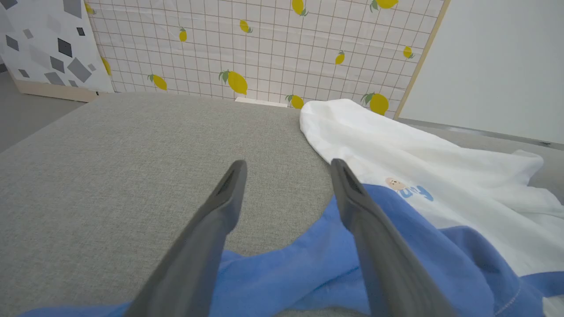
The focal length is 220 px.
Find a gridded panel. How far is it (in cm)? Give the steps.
Position in the image: (265, 43)
Edge pixels: (105, 59), (424, 59)
Size in pixels = 424 - 105 = 319 px
True size: about 123.9 cm
Depth = focal length * true size / size in pixels = 220 * 123.9 / 319 = 85.4 cm
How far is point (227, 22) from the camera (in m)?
0.748
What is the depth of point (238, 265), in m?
0.143
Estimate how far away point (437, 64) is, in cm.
92.3
